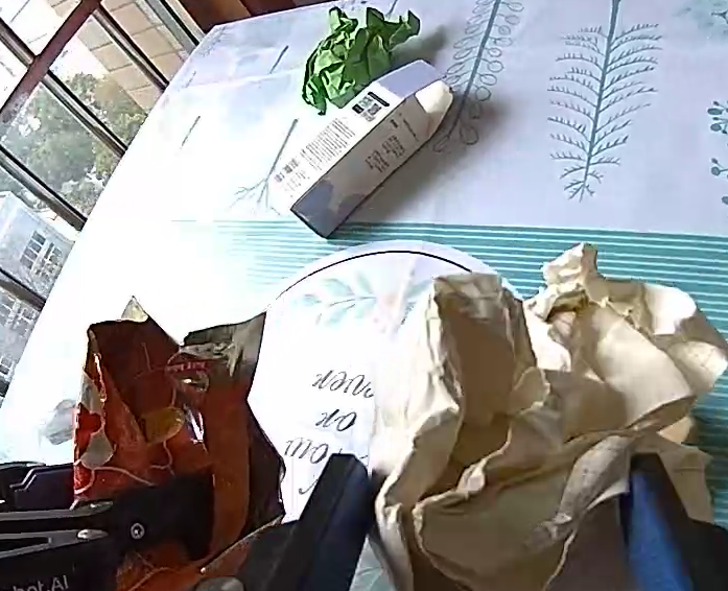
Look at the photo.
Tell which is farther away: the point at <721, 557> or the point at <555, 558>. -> The point at <555, 558>
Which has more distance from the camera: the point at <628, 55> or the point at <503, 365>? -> The point at <628, 55>
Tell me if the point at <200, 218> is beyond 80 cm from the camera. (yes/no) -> No
